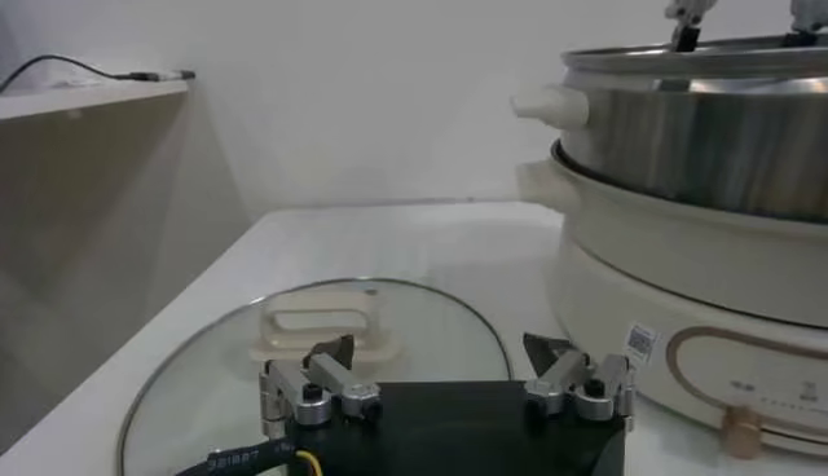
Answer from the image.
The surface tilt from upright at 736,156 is 2°.
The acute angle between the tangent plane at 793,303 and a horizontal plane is 86°.
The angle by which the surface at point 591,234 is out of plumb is 8°.
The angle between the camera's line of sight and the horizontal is 23°.
